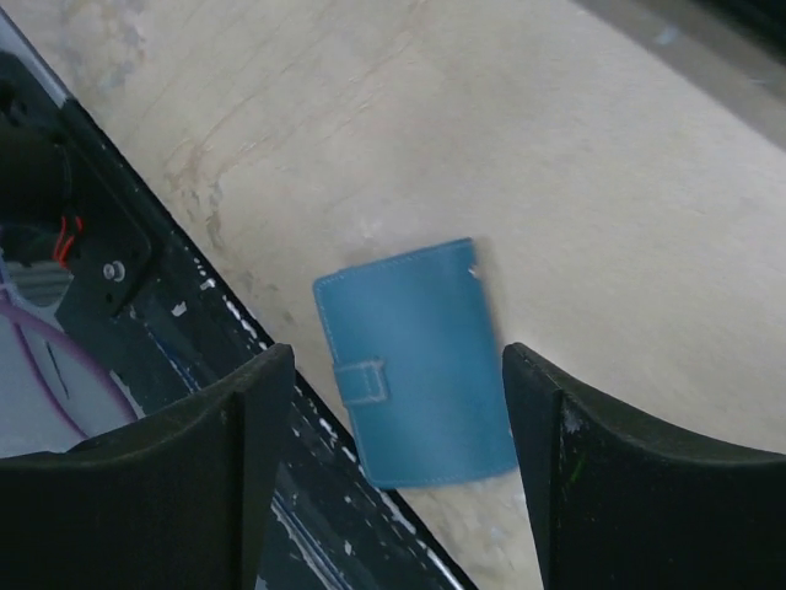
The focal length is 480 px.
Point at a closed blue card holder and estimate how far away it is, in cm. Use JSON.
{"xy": [418, 369], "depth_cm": 21.0}
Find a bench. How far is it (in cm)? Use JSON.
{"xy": [590, 184], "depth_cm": 19.9}
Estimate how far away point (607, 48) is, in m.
0.189
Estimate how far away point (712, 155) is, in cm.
18.0
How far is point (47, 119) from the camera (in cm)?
32.3
